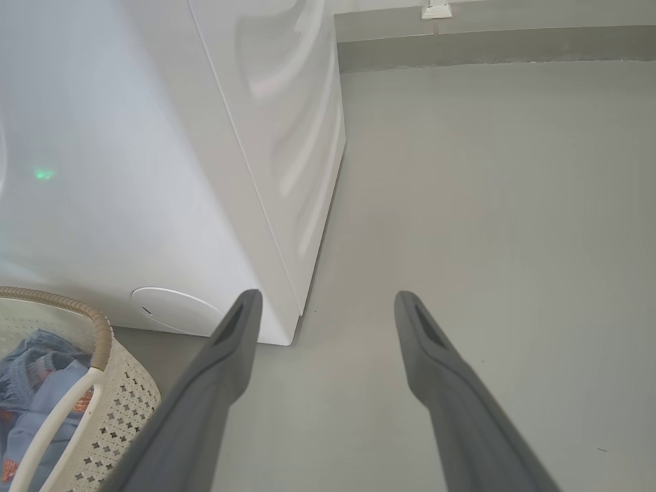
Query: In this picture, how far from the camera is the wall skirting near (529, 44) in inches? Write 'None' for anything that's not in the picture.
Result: approximately 30.8 inches
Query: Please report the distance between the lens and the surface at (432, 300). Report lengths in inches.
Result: approximately 16.8 inches
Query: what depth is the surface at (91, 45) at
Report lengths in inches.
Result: approximately 5.9 inches
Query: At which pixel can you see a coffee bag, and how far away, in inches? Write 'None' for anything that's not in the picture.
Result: None
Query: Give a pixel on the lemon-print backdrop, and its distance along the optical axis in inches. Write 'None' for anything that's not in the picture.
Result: None
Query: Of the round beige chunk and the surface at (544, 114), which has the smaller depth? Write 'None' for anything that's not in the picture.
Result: None
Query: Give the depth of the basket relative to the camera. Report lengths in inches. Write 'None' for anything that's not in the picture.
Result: approximately 11.1 inches
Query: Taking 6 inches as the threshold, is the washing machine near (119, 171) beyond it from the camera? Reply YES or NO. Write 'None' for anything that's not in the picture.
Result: YES
